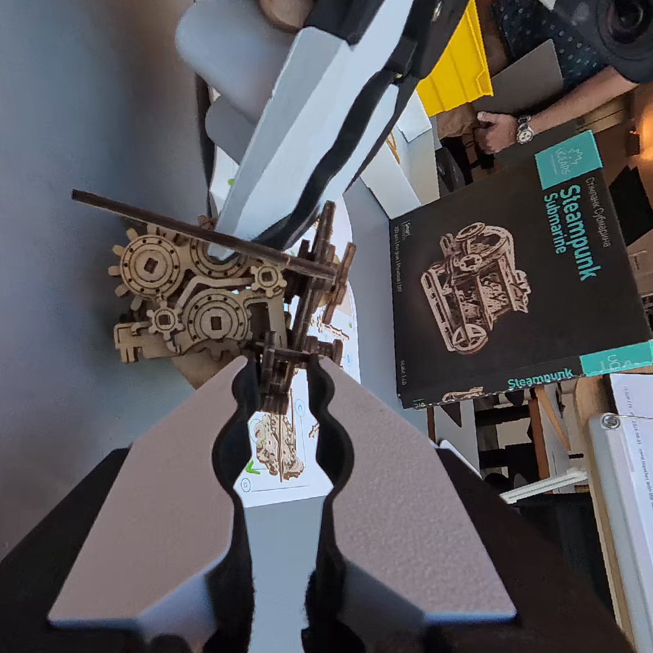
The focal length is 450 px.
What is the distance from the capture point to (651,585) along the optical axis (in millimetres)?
287

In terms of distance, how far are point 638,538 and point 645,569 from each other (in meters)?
0.019

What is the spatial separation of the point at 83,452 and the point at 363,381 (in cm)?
22.3

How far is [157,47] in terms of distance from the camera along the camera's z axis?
0.231 meters

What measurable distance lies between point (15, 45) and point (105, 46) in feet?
0.148

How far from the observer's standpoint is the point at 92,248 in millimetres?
162

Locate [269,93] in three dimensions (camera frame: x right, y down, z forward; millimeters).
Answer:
(-18, -67, 146)

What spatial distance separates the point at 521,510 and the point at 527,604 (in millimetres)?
1386

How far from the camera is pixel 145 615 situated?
0.056m

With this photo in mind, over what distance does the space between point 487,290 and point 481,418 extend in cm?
178.8

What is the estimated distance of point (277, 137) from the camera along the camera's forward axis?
135mm

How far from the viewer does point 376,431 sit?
99mm

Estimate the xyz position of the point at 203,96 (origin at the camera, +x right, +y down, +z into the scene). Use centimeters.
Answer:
(-6.5, -11.6, 25.3)

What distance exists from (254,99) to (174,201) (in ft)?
0.259

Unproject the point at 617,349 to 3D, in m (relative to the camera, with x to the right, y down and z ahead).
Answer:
(0.185, 0.019, 0.309)

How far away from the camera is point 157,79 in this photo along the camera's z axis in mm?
224

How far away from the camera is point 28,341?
0.131 metres

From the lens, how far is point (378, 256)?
42.6cm
